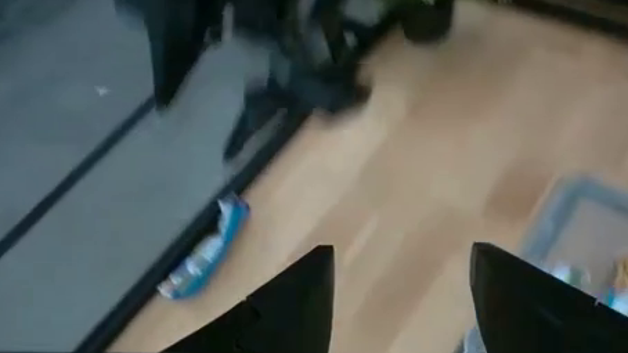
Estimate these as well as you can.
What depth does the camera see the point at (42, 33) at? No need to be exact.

I'd estimate 245 cm.

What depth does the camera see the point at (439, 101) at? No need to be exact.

I'd estimate 56 cm.

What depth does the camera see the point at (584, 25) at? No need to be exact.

I'd estimate 57 cm.

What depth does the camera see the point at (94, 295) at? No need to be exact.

I'd estimate 148 cm.

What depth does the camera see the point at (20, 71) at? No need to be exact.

I'd estimate 229 cm.

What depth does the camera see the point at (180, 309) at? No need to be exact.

I'd estimate 49 cm.

